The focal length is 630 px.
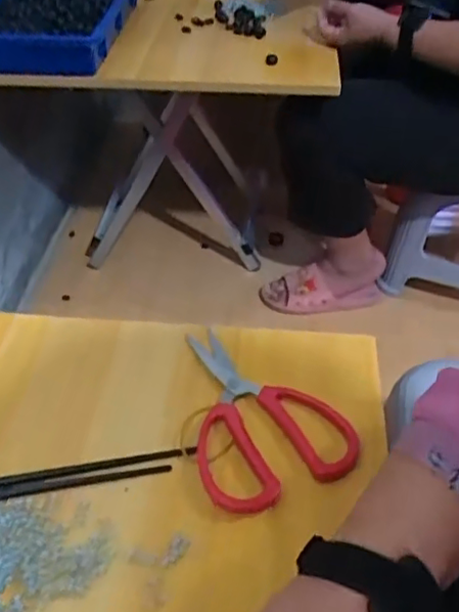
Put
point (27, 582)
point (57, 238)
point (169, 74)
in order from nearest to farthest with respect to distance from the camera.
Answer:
1. point (27, 582)
2. point (169, 74)
3. point (57, 238)

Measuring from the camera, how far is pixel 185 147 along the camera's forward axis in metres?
1.450

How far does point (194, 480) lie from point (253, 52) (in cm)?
84.0

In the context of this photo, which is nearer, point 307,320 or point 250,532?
point 250,532

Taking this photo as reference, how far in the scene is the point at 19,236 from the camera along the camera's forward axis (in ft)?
4.288

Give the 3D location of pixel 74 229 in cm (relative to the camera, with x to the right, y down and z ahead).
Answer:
(-36.8, -18.1, 148.6)

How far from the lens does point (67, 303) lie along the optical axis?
1321 mm

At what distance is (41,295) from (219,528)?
1018 mm

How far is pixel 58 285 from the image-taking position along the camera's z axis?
4.441ft

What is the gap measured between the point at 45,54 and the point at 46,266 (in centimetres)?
57.1

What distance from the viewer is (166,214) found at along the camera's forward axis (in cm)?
153.3

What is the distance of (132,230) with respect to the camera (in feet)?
4.771

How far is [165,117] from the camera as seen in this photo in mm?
1150

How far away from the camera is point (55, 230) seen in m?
1.454

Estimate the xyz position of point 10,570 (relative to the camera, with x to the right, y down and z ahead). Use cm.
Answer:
(-12.6, 15.2, 37.0)

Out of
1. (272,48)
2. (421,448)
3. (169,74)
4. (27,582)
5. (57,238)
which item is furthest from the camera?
(57,238)

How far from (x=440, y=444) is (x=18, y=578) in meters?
0.247

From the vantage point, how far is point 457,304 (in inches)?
51.07

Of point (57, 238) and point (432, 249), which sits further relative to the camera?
point (432, 249)

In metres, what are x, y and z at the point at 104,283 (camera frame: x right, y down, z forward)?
(-0.270, -0.048, 1.365)

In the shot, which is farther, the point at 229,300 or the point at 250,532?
the point at 229,300

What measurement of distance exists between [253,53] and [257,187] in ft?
1.582

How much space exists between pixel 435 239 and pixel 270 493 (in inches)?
50.94
